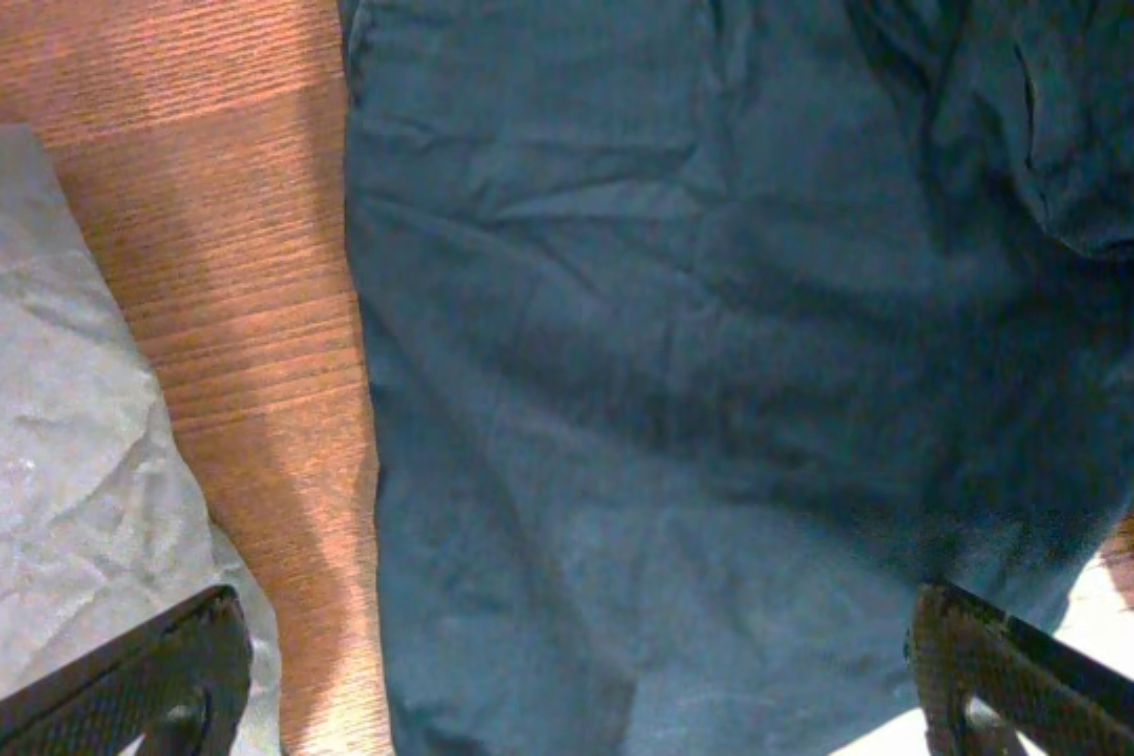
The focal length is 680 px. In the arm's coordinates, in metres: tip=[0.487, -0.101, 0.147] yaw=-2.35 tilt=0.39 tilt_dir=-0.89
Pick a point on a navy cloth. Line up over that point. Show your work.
Navy cloth: pixel (799, 253)
Where the gripper would land: (560, 445)
Offset right in the image ≈ 0.084 m
Offset up in the image ≈ 0.070 m
Image right, in the arm's axes = (cos(yaw), sin(yaw)) = (cos(-2.35), sin(-2.35)) = (-0.703, -0.711)
Image up, in the arm's axes = (-sin(yaw), cos(yaw)) = (0.711, -0.703)
Move = offset right × image right + offset up × image up = 0.084 × (-0.703, -0.711) + 0.070 × (0.711, -0.703) = (-0.009, -0.109) m
Goal = tip + move = (0.487, -0.101) + (-0.009, -0.109) = (0.478, -0.210) m
Length of the move = √((-0.009)² + (-0.109)²) = 0.109 m
Lined up before moving (within 0.02 m)? 0.109 ≥ 0.02, so no
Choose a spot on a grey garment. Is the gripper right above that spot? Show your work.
Grey garment: pixel (66, 542)
Where the gripper would land: (560, 445)
Offset right in the image ≈ -0.159 m
Offset up in the image ≈ -0.027 m
Image right, in the arm's axes = (cos(yaw), sin(yaw)) = (cos(-2.35), sin(-2.35)) = (-0.703, -0.711)
Image up, in the arm's axes = (-sin(yaw), cos(yaw)) = (0.711, -0.703)
Move = offset right × image right + offset up × image up = -0.159 × (-0.703, -0.711) + (-0.027) × (0.711, -0.703) = (0.093, 0.132) m
Goal = tip + move = (0.487, -0.101) + (0.093, 0.132) = (0.580, 0.031) m
Length of the move = √(0.093² + 0.132²) = 0.161 m
Lined up (within 0.02 m)? 0.161 ≥ 0.02, so no
